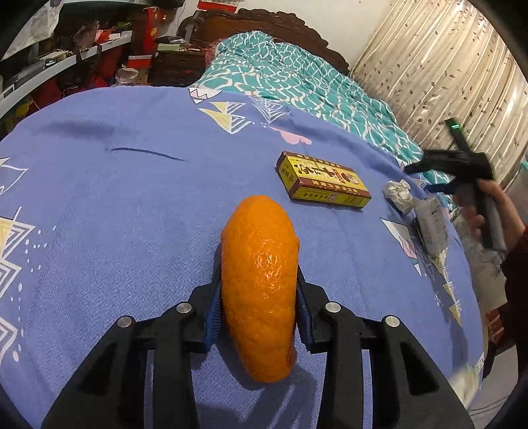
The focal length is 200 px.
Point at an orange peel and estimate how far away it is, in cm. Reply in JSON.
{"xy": [261, 284], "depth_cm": 8.2}
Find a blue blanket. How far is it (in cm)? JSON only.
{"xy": [132, 211], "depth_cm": 13.3}
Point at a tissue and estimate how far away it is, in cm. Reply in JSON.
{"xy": [398, 195], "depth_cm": 31.0}
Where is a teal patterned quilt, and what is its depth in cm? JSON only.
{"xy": [297, 79], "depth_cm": 90.7}
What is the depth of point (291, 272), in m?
0.09
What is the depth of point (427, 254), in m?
0.27
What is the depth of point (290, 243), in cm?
9.9
